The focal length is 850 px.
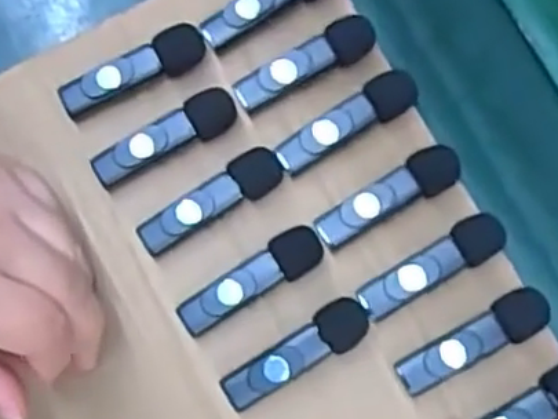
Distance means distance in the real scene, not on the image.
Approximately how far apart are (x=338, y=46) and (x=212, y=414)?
163 mm

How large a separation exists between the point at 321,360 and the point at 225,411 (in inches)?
1.79

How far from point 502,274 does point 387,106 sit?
0.084 meters

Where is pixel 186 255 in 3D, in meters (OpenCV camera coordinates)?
(-0.039, 0.020, 0.360)

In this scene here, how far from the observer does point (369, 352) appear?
34.9 cm

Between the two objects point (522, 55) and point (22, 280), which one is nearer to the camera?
point (22, 280)

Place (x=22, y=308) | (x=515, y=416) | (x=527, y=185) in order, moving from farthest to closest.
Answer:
1. (x=527, y=185)
2. (x=515, y=416)
3. (x=22, y=308)

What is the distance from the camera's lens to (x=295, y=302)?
1.173ft

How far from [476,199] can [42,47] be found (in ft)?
0.661

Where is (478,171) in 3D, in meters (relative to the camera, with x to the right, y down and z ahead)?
(0.085, -0.016, 0.367)

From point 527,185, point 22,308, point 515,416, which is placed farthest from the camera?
point 527,185

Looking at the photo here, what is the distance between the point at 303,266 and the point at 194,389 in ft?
0.222

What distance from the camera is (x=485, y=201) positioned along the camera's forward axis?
1.190 feet

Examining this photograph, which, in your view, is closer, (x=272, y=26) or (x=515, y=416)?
(x=515, y=416)

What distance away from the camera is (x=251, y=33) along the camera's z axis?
37.4cm

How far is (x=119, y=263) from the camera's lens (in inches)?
14.14

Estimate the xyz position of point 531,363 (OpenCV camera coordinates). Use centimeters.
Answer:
(10.1, 6.2, 34.6)

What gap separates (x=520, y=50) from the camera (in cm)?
39.1

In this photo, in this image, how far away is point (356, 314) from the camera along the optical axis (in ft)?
1.125

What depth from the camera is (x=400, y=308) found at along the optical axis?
348 millimetres

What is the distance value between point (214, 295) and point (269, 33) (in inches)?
4.72

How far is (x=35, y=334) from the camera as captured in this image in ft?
0.940

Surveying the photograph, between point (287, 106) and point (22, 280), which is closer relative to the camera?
point (22, 280)
